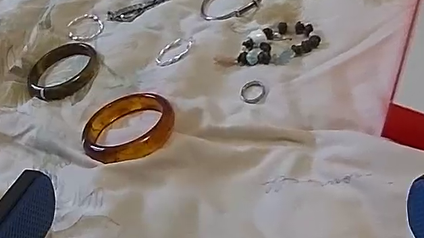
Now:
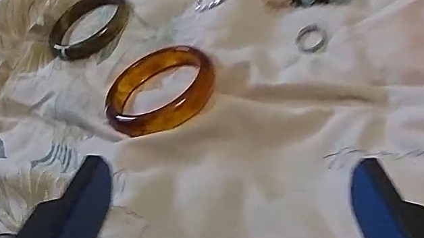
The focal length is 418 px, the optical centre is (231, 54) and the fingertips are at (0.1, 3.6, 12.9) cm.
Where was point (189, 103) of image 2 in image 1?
[153, 139]
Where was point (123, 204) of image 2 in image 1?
[103, 214]
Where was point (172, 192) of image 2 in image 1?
[141, 207]
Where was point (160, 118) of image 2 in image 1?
[129, 149]
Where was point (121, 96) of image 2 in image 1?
[94, 131]
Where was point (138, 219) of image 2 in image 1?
[116, 226]
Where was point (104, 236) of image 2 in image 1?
out of view
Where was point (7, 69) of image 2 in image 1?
out of view
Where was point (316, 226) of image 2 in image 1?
[257, 234]
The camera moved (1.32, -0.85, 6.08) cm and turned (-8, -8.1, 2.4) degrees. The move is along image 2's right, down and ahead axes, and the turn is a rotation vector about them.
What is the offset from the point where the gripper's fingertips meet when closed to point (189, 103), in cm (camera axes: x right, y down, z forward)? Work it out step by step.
In image 1: (153, 139)
Lens distortion: small
Without the rotation = (153, 139) rotated by (8, 8.1, -2.4) degrees = (216, 80)
Parallax in x = 216 - 189 = 27 px
Pixels from centre = 216 - 231 = -15 px
Depth = (focal length * move right - pixels from centre * move ahead) / parallax = (418 * 1.32 - (-15) * 6.08) / 27 = (551.76 - (-91.2)) / 27 = 642.96 / 27 = 23.8 cm
Right of the camera = (x - centre x) * depth / focal length = (189 - 231) * 23.8 / 418 = -2.4 cm
Down from the camera = (y - centre y) * depth / focal length = (103 - 54) * 23.8 / 418 = 2.8 cm
Offset = (right, down, depth) - fingertips = (-2.4, 2.8, 23.8) - (0.1, 3.6, 12.9) = (-2.5, -0.8, 10.9) cm
Between the fingers? no
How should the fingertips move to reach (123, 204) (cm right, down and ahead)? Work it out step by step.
In image 1: (103, 214)
Lens distortion: too large to triangulate
Depth ≈ 19.6 cm
Right of the camera ≈ -5.4 cm
Down from the camera ≈ 7.6 cm
Offset = (right, down, depth) - fingertips = (-5.4, 7.6, 19.6) - (0.1, 3.6, 12.9) = (-5.5, 4.0, 6.7) cm
Between the fingers? no
